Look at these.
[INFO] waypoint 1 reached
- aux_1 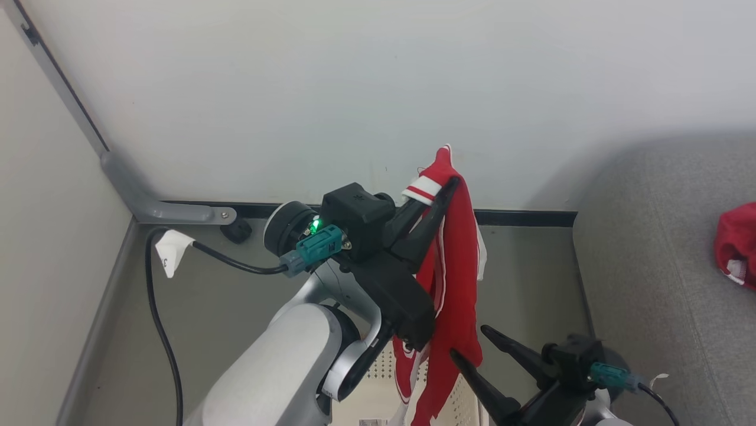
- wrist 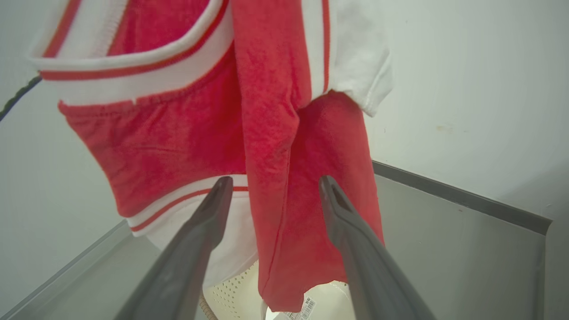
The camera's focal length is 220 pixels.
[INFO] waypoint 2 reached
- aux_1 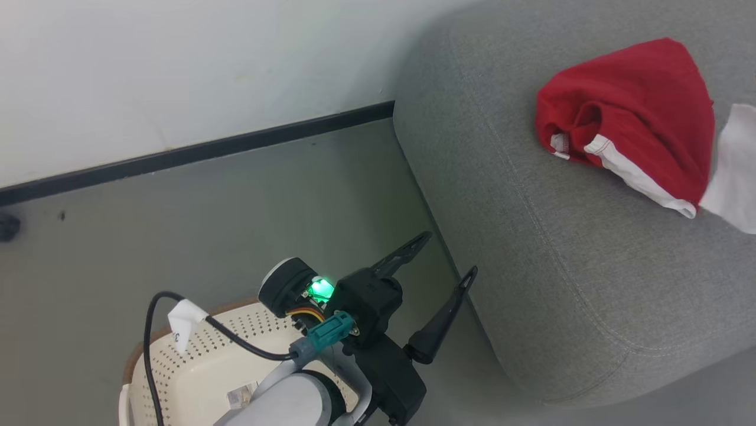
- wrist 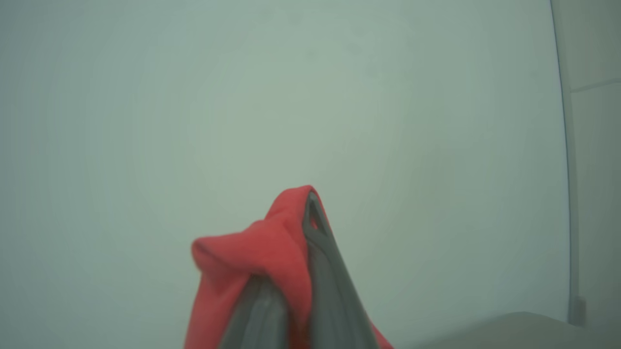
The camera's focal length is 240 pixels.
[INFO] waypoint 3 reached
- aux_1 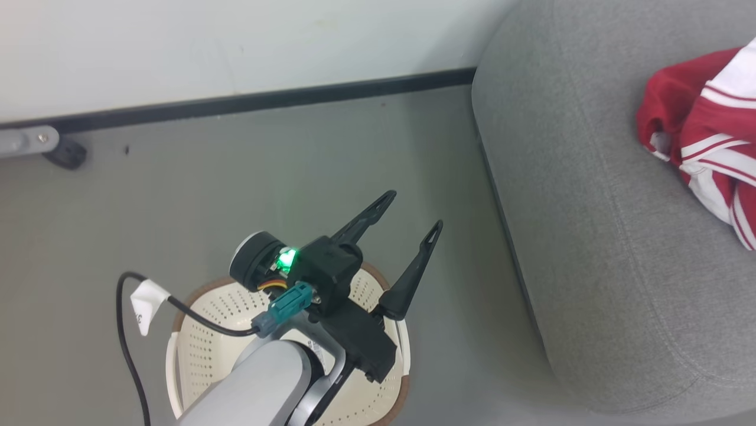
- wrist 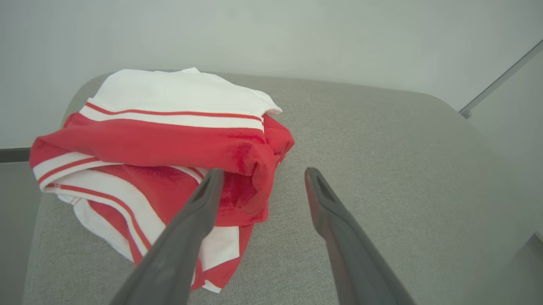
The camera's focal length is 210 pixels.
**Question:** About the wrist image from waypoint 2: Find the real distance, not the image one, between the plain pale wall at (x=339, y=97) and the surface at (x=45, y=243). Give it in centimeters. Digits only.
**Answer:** 67.1

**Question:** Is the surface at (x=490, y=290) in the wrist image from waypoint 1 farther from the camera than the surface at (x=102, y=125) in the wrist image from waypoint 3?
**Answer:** Yes.

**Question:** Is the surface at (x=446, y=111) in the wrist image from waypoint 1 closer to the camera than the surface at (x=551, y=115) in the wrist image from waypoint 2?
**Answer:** Yes.

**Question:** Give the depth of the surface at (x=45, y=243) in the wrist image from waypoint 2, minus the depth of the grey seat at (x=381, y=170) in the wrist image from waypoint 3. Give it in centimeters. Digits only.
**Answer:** 11.8

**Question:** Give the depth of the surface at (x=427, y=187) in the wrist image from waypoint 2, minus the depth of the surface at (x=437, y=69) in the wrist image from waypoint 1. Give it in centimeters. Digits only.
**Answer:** 22.5

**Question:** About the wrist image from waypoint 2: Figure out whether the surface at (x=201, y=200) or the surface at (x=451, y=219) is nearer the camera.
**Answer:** surface at (x=201, y=200)

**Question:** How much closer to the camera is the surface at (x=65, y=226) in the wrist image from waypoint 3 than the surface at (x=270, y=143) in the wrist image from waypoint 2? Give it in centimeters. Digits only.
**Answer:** 34.4

